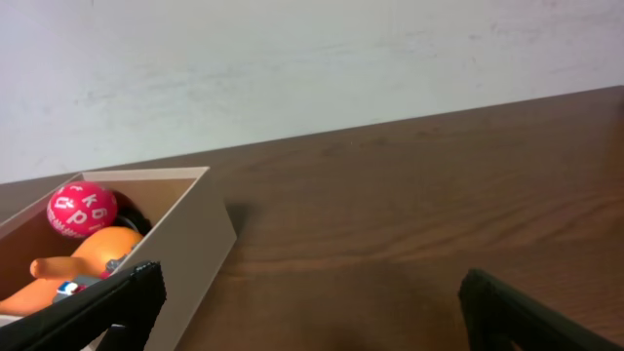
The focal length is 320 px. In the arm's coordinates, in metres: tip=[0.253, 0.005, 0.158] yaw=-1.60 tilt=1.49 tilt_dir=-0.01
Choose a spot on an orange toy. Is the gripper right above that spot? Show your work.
Orange toy: pixel (109, 244)
Going straight down, the gripper lands: below the picture
Offset right in the picture ≈ -0.234 m
Offset up in the picture ≈ 0.178 m
Picture right, in the arm's axes = (cos(yaw), sin(yaw)) = (cos(-1.60), sin(-1.60)) = (-0.029, -1.000)
Picture up, in the arm's axes = (-sin(yaw), cos(yaw)) = (1.000, -0.029)
Move = offset right × picture right + offset up × picture up = -0.234 × (-0.029, -1.000) + 0.178 × (1.000, -0.029) = (0.185, 0.229) m
Target = tip + move = (0.253, 0.005) + (0.185, 0.229) = (0.438, 0.234) m
Distance to move = √(0.185² + 0.229²) = 0.294 m
Lined up (within 0.02 m)? 0.294 ≥ 0.02, so no
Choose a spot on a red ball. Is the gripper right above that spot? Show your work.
Red ball: pixel (83, 203)
Going straight down, the gripper lands: below the picture
Offset right in the picture ≈ -0.265 m
Offset up in the picture ≈ 0.211 m
Picture right, in the arm's axes = (cos(yaw), sin(yaw)) = (cos(-1.60), sin(-1.60)) = (-0.029, -1.000)
Picture up, in the arm's axes = (-sin(yaw), cos(yaw)) = (1.000, -0.029)
Move = offset right × picture right + offset up × picture up = -0.265 × (-0.029, -1.000) + 0.211 × (1.000, -0.029) = (0.219, 0.259) m
Target = tip + move = (0.253, 0.005) + (0.219, 0.259) = (0.472, 0.264) m
Distance to move = √(0.219² + 0.259²) = 0.339 m
Lined up (within 0.02 m)? 0.339 ≥ 0.02, so no
